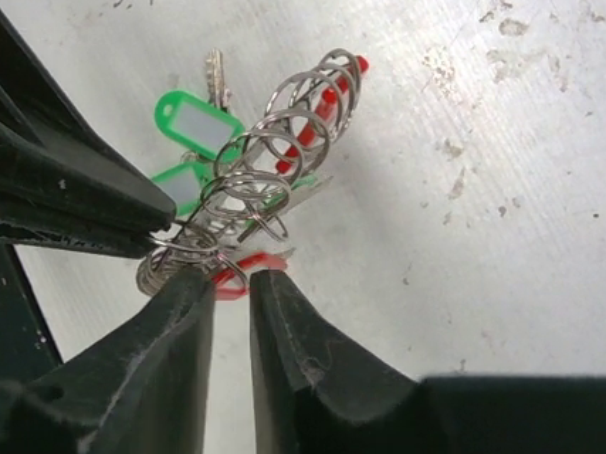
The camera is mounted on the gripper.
Q1. In this picture, how far from the camera is the green key tag seen at [185, 179]?
A1. Approximately 0.290 meters

Q2. Tell me if the green key tag seen at [185, 179] is further right than the fingers. Return a boolean.
A2. False

